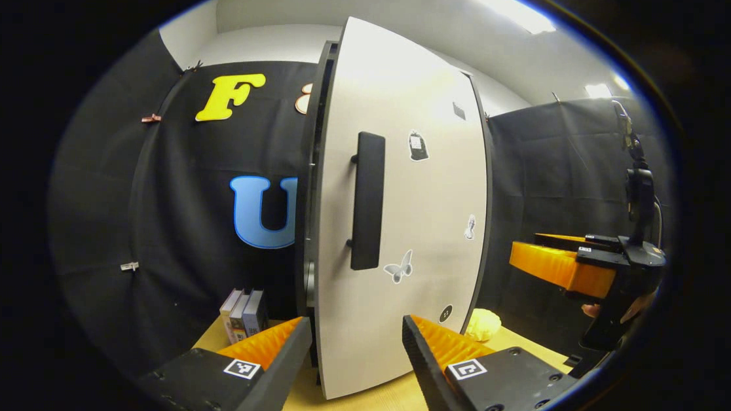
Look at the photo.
Operator: Which one is deeper in the image, pixel (x=496, y=281) or pixel (x=296, y=160)?
Robot: Pixel (x=496, y=281)
Operator: Depth estimate for pixel (x=249, y=182), please.
Robot: 67.5 cm
Operator: In this picture, how far from the camera is pixel (x=216, y=245)?
Robot: 61.6 cm
Operator: If you measured straight from pixel (x=257, y=168) to pixel (x=296, y=160) with a ruler, what would you get?
Robot: 15.1 cm
Operator: Could you estimate how far pixel (x=217, y=106) is from the camera?
Robot: 63.2 cm
Operator: how far is pixel (x=268, y=79) from pixel (x=216, y=245) in real life
Robot: 84.7 cm
Operator: Estimate how far from the lens pixel (x=268, y=79) is.
Robot: 72.4 cm
Operator: How far is pixel (x=257, y=168) from where the picture was taken?
Robot: 68.9 cm
